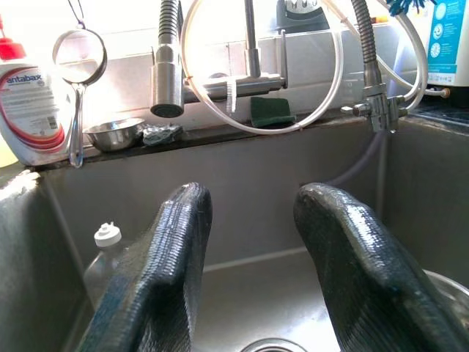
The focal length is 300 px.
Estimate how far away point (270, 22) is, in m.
0.50
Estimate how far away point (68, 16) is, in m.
0.43
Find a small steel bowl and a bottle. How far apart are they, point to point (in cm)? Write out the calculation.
Small steel bowl: at (114, 136), depth: about 41.6 cm
Bottle: at (98, 274), depth: about 35.5 cm
Gap across the image: about 17.5 cm
Depth gap = 41.6 - 35.5 = 6.1 cm
Straight-line distance = sqrt(gap across the image^2 + depth gap^2) = sqrt(17.5^2 + 6.1^2) = 18.5 cm
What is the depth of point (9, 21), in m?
0.39
